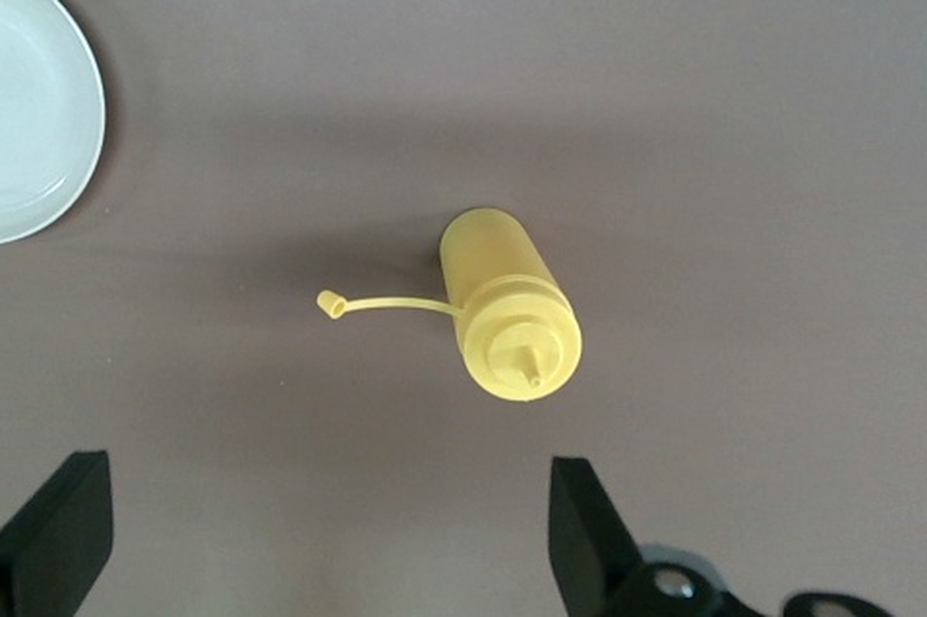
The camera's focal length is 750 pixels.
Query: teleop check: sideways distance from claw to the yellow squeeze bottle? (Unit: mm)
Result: Right by 75 millimeters.
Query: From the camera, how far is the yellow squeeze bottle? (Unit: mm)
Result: ~354 millimeters.
